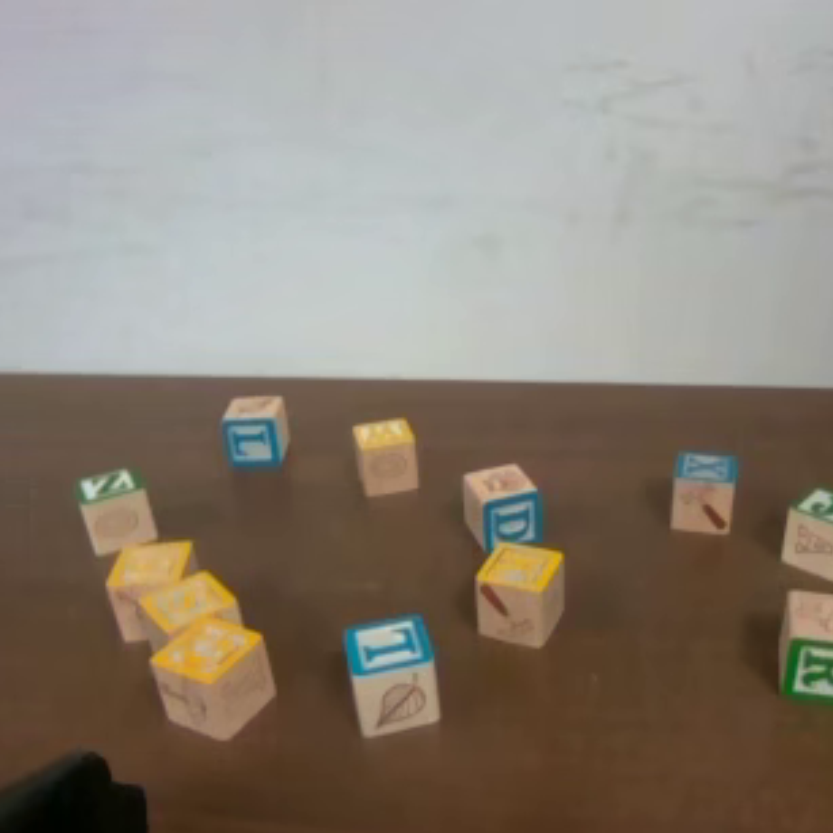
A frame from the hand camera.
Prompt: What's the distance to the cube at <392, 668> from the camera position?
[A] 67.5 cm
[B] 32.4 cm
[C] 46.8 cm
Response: B

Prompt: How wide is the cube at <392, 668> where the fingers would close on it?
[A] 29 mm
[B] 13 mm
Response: A

